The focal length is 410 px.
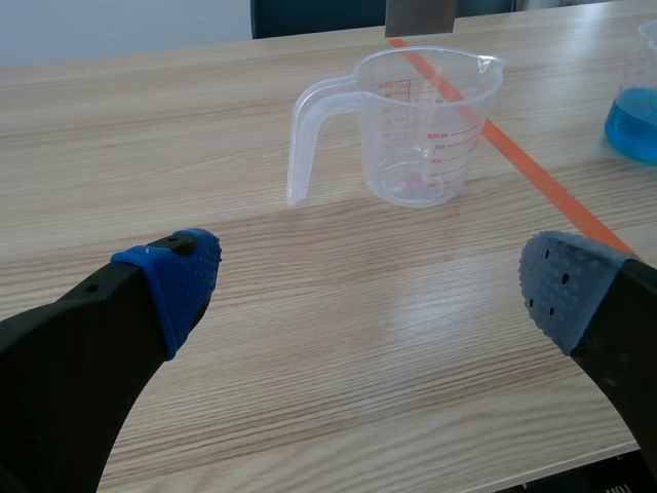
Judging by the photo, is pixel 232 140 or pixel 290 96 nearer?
pixel 232 140

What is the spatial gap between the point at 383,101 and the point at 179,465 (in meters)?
0.21

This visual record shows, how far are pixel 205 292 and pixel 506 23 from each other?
0.67m

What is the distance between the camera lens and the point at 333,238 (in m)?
0.28

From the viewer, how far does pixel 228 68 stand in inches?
19.68

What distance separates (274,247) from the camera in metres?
0.27

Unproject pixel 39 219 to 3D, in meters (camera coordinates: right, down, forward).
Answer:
(-0.220, -0.026, 0.301)

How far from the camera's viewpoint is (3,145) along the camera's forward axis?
14.92 inches

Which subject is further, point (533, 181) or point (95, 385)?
point (533, 181)

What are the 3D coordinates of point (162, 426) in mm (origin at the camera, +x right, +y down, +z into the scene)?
(-80, 82, 189)

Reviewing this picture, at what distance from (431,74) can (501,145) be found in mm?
109

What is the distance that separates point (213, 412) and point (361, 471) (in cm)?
7.5

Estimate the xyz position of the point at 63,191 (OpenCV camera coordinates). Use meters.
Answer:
(-0.218, -0.051, 0.325)

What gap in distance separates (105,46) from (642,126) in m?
0.98

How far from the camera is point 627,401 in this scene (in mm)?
81

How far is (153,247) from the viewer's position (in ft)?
0.30

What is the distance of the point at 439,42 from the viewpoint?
0.54 meters

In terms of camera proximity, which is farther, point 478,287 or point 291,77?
point 291,77

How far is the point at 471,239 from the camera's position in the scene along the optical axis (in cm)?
27.1

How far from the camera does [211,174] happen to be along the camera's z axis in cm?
33.6

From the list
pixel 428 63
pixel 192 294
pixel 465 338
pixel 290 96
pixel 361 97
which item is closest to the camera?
pixel 192 294

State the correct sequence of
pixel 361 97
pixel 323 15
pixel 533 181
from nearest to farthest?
1. pixel 361 97
2. pixel 533 181
3. pixel 323 15

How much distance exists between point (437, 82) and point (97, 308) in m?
0.28
